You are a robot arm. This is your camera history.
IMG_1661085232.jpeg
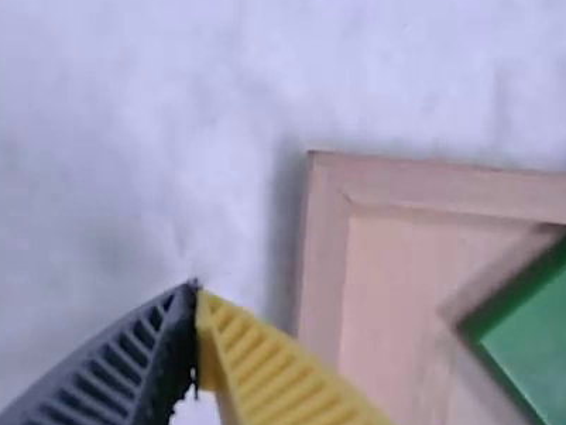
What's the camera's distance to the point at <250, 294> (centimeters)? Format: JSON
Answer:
{"answer_cm": 12.7}
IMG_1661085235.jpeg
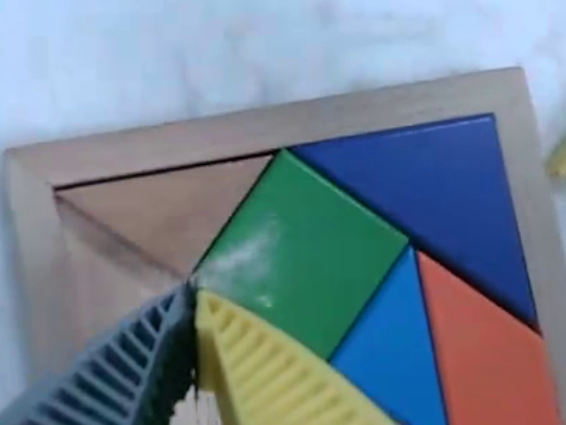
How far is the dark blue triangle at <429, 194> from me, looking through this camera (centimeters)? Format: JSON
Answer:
{"answer_cm": 13.5}
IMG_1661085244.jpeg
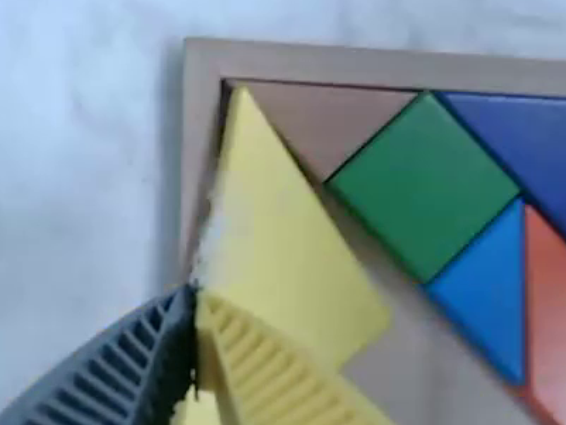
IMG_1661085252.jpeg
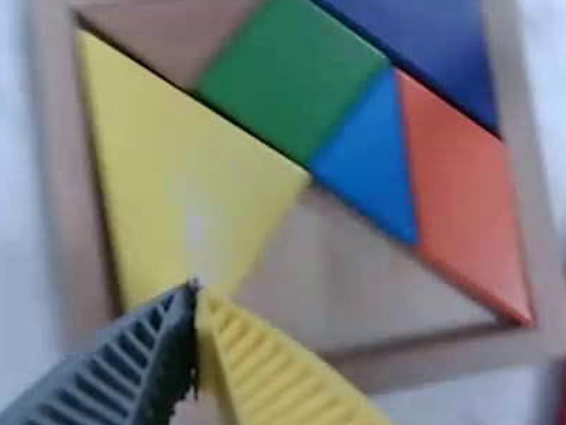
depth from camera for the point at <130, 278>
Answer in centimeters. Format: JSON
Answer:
{"answer_cm": 14.0}
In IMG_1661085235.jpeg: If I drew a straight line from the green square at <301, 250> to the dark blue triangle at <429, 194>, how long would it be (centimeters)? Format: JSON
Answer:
{"answer_cm": 2.9}
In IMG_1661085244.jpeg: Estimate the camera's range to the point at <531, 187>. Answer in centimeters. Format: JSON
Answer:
{"answer_cm": 15.3}
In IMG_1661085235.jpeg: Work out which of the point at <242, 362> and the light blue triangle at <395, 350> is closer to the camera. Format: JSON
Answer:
{"answer": "point at <242, 362>"}
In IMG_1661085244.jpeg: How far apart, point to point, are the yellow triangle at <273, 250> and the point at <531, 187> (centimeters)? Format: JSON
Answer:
{"answer_cm": 6.1}
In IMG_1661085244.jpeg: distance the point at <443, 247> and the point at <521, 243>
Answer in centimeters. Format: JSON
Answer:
{"answer_cm": 1.8}
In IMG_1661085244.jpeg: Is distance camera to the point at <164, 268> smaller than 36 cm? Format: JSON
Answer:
{"answer": true}
